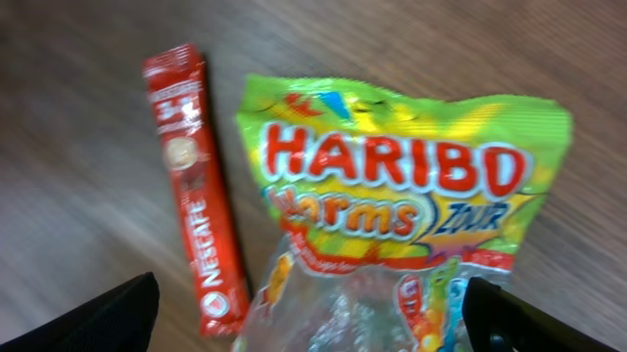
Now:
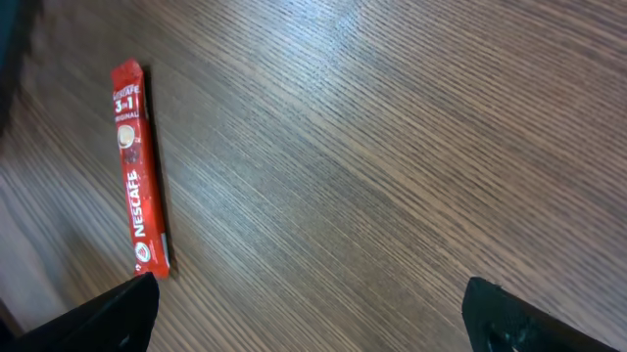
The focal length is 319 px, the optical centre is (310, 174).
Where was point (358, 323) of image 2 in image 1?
out of view
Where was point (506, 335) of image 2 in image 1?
on the gripper
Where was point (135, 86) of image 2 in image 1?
[192, 83]
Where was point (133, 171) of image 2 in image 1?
[200, 200]
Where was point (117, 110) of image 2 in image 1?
[160, 116]
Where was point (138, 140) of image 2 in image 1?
[203, 157]
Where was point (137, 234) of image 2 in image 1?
[209, 281]
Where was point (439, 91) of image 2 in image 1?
out of view
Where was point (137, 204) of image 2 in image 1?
[208, 244]
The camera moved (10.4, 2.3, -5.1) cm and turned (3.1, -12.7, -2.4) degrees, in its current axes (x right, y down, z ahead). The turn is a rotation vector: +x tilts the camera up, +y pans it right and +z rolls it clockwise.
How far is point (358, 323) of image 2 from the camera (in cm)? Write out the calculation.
In image 1: out of view, so can't triangulate
Depth by eye: about 18.1 cm
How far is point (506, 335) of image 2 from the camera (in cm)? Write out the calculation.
In image 1: it moves with the camera, so can't triangulate
Depth by eye: about 7.4 cm
